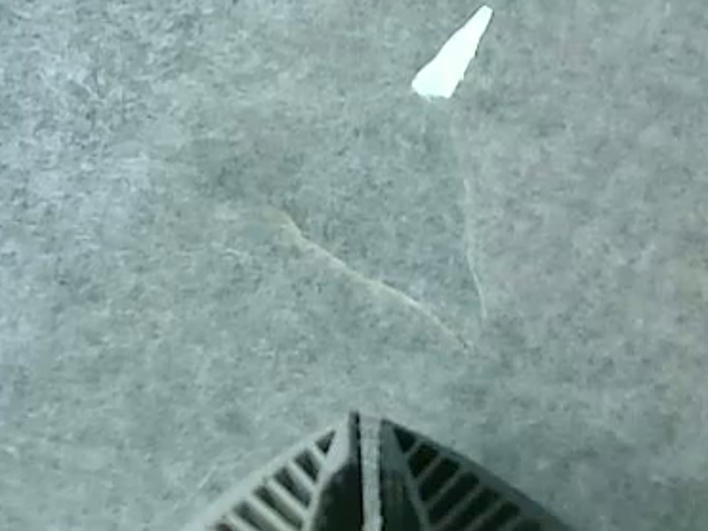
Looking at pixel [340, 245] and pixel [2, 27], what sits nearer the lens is pixel [340, 245].
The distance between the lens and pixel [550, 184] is 0.169 m.
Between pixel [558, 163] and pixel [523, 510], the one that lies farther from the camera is pixel [558, 163].
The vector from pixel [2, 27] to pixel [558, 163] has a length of 0.122 m.
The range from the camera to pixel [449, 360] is 0.160 m.
